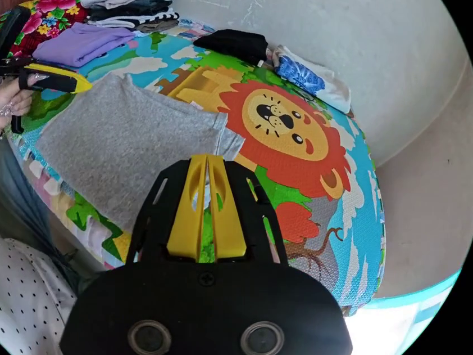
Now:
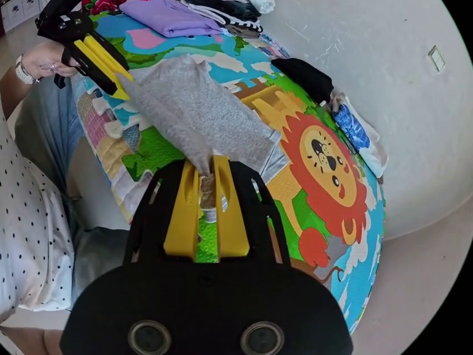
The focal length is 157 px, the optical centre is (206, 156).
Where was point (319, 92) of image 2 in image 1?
[253, 54]
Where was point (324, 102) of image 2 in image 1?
[261, 61]
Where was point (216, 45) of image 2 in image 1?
[131, 51]
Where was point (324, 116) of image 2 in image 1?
[266, 76]
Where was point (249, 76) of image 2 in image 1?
[170, 69]
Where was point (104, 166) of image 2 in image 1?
[62, 221]
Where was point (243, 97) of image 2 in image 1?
[167, 93]
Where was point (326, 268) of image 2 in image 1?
[319, 236]
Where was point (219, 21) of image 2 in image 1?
[129, 26]
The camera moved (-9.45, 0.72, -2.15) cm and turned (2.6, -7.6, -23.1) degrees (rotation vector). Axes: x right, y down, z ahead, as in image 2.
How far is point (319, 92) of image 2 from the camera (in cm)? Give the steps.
Same point in image 1: (253, 54)
Lens distortion: too large to triangulate
Depth by eye ≈ 59.1 cm
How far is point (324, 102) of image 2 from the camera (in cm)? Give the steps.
Same point in image 1: (261, 61)
Lens distortion: too large to triangulate
Depth by eye ≈ 60.0 cm
